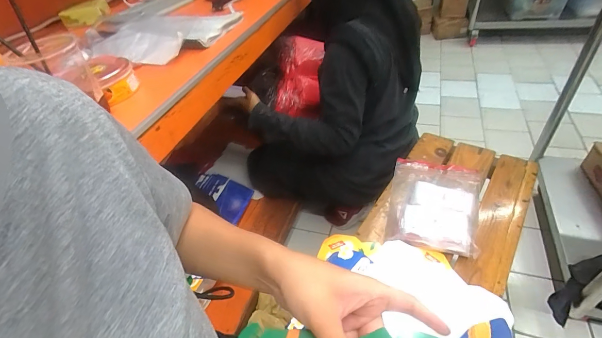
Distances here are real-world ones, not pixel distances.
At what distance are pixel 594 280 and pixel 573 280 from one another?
85mm

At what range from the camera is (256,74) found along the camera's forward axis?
51.07 inches

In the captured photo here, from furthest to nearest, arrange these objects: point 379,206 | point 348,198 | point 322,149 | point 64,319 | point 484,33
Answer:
point 484,33 > point 348,198 > point 322,149 > point 379,206 > point 64,319

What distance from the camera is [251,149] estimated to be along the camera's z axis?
1.385 metres

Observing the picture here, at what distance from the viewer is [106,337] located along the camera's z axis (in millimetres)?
171

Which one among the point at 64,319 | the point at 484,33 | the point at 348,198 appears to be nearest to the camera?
the point at 64,319

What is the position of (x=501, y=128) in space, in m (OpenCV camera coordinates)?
(1.082, -0.218, 1.673)

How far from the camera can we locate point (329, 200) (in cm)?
109.6

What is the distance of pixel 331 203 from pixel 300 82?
0.447 meters

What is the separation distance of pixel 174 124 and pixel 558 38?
262.3 centimetres

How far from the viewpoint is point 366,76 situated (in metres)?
0.839

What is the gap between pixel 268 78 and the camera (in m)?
1.266

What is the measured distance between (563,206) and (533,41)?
68.33 inches

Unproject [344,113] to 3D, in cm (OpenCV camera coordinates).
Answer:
(10.6, -13.7, 76.7)

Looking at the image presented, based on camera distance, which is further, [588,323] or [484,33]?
[484,33]

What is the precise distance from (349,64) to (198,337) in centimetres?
76.6

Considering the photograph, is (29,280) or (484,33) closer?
(29,280)

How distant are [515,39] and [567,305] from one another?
2.154 metres

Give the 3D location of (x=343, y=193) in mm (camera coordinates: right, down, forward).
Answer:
(142, 85, 1050)

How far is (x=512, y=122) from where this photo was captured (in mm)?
1660

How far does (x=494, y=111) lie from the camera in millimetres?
1884

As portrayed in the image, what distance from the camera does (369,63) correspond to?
31.41 inches
